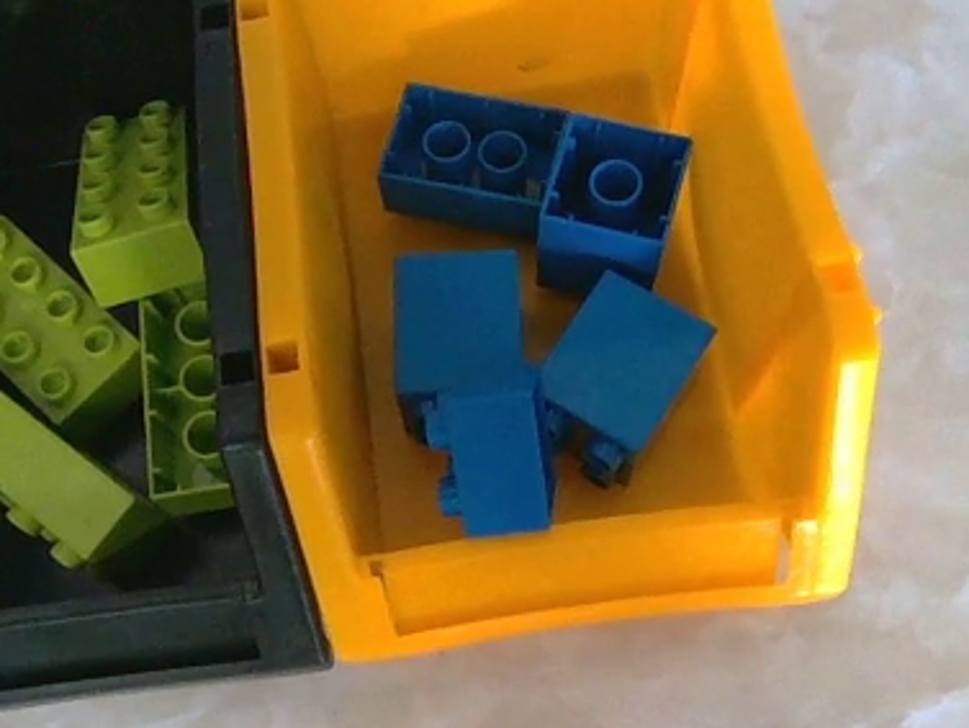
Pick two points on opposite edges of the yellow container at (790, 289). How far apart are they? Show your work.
True size ≈ 12.1 cm
Opposite edges: (257, 280), (833, 202)
Apparent size = √((833 - 257)² + (280 - 202)²) = 581 px
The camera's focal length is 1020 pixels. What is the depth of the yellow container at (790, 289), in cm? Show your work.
Depth = focal length × true size / apparent size = 1020 × 12.1 / 581 = 21.2 cm
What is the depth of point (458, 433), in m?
0.219
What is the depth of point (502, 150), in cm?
28.4
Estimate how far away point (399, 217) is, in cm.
29.8
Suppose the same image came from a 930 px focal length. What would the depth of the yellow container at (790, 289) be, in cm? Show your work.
Depth = focal length × true size / apparent size = 930 × 12.1 / 581 = 19.4 cm
